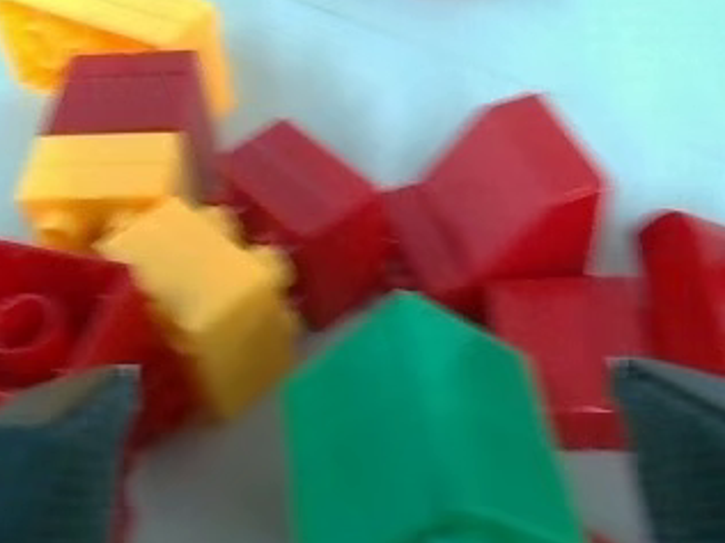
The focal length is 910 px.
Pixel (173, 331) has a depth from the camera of 151 mm.
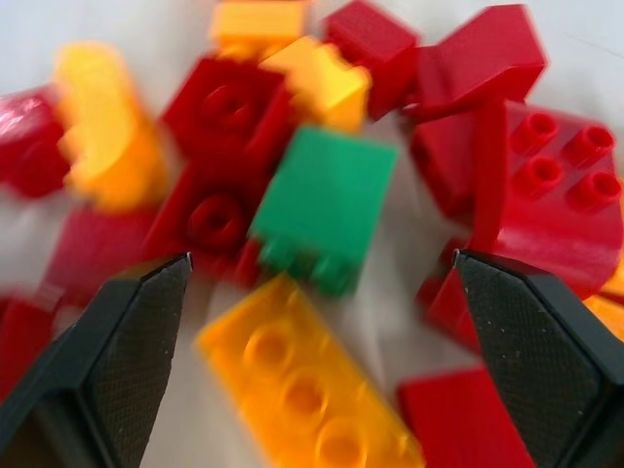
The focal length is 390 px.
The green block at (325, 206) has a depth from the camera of 105 mm.
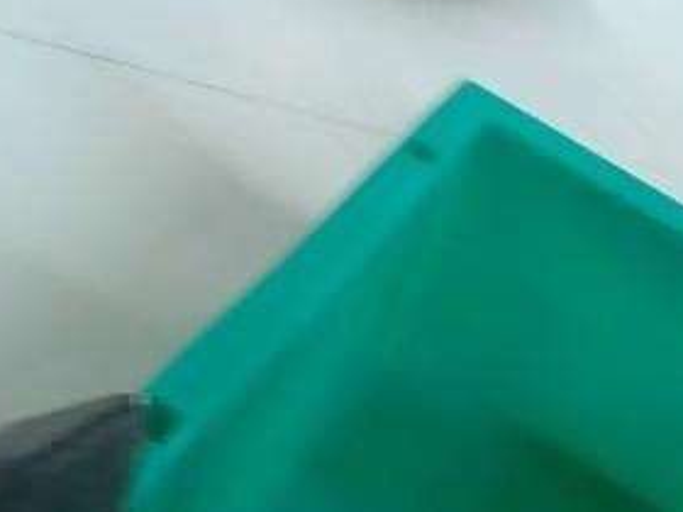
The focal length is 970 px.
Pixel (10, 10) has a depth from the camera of 353 mm.
